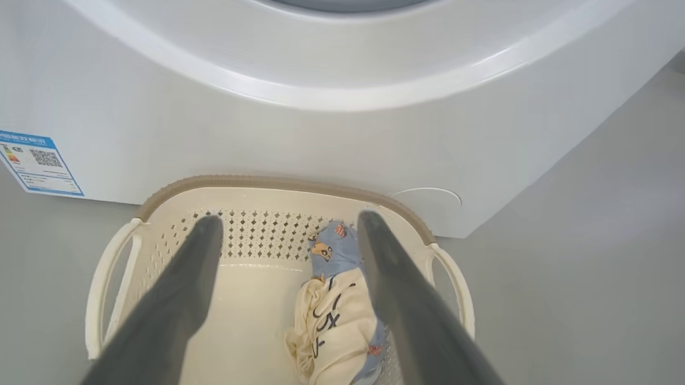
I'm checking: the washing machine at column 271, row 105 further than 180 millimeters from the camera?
yep

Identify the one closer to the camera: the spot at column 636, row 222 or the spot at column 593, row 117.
the spot at column 593, row 117

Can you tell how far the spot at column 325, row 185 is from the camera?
375 millimeters

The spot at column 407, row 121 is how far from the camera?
330 millimeters

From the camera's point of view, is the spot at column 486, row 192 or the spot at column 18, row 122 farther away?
the spot at column 486, row 192

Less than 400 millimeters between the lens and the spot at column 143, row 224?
yep

